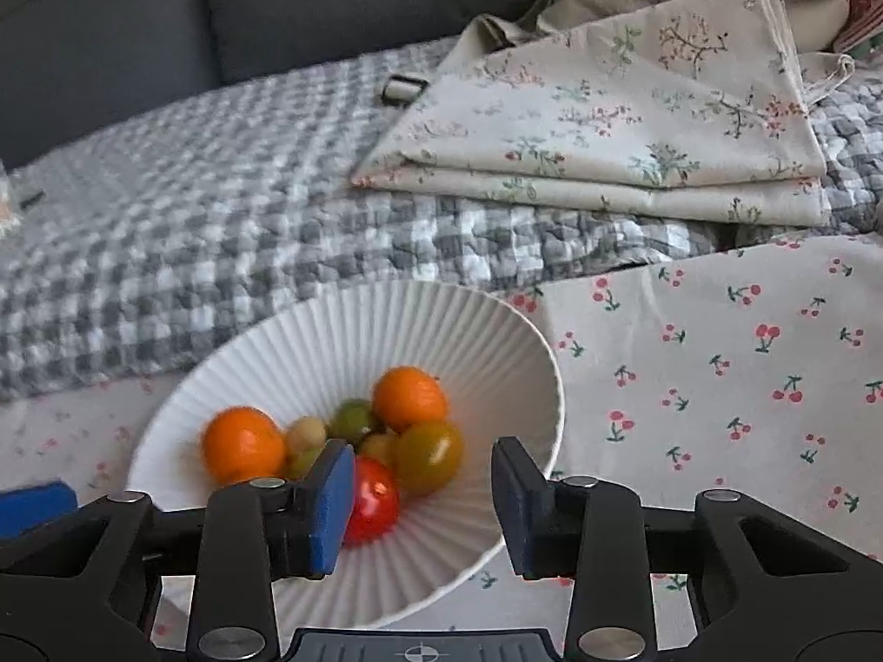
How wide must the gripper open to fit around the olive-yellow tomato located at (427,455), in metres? 0.032
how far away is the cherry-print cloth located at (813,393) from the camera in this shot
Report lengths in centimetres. 25.7
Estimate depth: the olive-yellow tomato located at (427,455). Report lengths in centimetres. 27.4
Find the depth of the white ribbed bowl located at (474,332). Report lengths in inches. 13.0
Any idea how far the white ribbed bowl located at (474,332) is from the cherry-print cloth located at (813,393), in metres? 0.171
